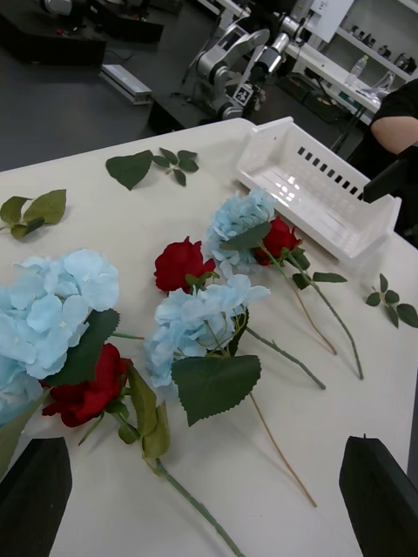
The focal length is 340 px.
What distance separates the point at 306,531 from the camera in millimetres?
363

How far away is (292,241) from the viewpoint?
59.8cm

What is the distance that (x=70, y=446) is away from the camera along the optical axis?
12.72 inches

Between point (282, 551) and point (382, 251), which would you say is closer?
point (282, 551)

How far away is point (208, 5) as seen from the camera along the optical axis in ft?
17.497

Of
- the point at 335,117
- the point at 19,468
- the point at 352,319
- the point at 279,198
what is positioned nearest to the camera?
the point at 19,468

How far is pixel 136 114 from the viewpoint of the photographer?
2407mm

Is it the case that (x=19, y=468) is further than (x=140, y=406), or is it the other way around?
(x=140, y=406)

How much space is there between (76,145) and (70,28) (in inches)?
48.65

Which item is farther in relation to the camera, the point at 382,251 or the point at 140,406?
the point at 382,251

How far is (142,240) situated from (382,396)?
0.458 metres

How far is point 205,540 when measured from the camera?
320 mm

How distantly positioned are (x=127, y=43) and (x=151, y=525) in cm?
396.1

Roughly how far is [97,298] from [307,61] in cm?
295.0

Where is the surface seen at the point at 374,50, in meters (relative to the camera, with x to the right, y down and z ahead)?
(2.278, -3.115, 4.586)

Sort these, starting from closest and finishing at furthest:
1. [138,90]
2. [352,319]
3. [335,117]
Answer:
1. [352,319]
2. [138,90]
3. [335,117]

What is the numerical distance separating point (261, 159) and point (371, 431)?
0.660 metres

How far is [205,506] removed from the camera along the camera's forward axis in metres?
0.338

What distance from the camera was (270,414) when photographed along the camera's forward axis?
17.19 inches

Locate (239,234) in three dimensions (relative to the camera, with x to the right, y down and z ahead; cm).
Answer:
(4.9, -6.8, 52.3)

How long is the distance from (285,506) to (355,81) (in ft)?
10.806

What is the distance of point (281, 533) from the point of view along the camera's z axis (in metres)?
0.352

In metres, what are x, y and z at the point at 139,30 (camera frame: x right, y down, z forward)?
(-0.665, -2.455, 3.337)
